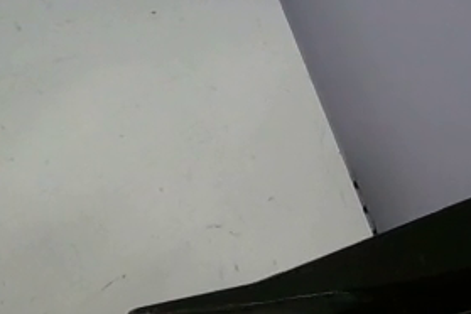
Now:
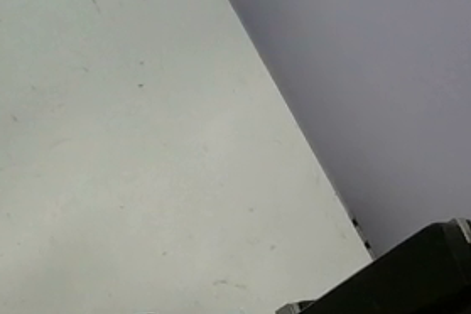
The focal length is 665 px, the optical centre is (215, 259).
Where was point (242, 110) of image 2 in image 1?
[255, 54]
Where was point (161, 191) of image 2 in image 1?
[164, 125]
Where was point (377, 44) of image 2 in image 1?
[401, 2]
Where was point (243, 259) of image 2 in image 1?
[240, 206]
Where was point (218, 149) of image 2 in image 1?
[227, 90]
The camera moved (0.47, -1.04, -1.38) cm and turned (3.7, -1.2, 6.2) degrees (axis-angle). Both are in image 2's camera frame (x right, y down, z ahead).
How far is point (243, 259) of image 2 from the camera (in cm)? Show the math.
Match in image 1: (240, 206)
Lens distortion: small
With the camera's turn undone = (240, 206) rotated by (-3.7, 1.2, -6.2) degrees = (250, 246)
Disparity in y = 246 - 259 = -13 px
Pixels from centre = 246 - 259 = -13 px
Depth = (focal length * move down - pixels from centre * move ahead) / disparity = (665 * (-1.04) - (-13) * (-1.38)) / (-13) = (-691.6 - 17.94) / (-13) = -709.54 / (-13) = 54.6 cm
